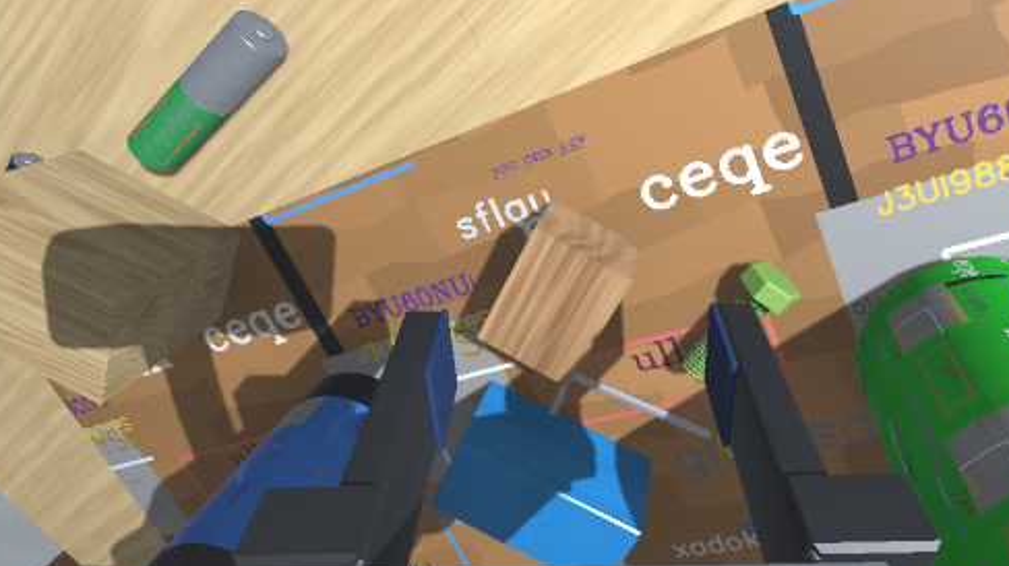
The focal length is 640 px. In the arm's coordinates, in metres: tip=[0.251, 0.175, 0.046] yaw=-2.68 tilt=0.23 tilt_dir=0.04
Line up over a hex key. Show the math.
Hex key: at (629, 401)
Going straight down, the gripper lands at: (601, 280)
Offset right in the image ~ 0.006 m
Offset up in the image ~ -0.059 m
Image right, in the arm's axes = (cos(yaw), sin(yaw)) = (cos(-2.68), sin(-2.68)) = (-0.895, -0.445)
Image up, in the arm's axes = (-sin(yaw), cos(yaw)) = (0.445, -0.895)
Move = offset right * image right + offset up * image up = 0.006 * (-0.895, -0.445) + (-0.059) * (0.445, -0.895) = (-0.032, 0.050) m
New position = tip + move = (0.251, 0.175) + (-0.032, 0.050) = (0.219, 0.225) m
Distance to move = sqrt((-0.032)**2 + 0.050**2) = 0.059 m
Lined up before the move (within 0.02 m)? 0.059 >= 0.02, so no
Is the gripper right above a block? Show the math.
Block: at (561, 292)
Going straight down, the gripper lands at: (601, 280)
Offset right in the image ~ -0.013 m
Offset up in the image ~ -0.005 m
Image right, in the arm's axes = (cos(yaw), sin(yaw)) = (cos(-2.68), sin(-2.68)) = (-0.895, -0.445)
Image up, in the arm's axes = (-sin(yaw), cos(yaw)) = (0.445, -0.895)
Move = offset right * image right + offset up * image up = -0.013 * (-0.895, -0.445) + (-0.005) * (0.445, -0.895) = (0.009, 0.010) m
New position = tip + move = (0.251, 0.175) + (0.009, 0.010) = (0.260, 0.185) m
Distance to move = sqrt(0.009**2 + 0.010**2) = 0.013 m
Lined up (within 0.02 m)? 0.013 < 0.02, so yes
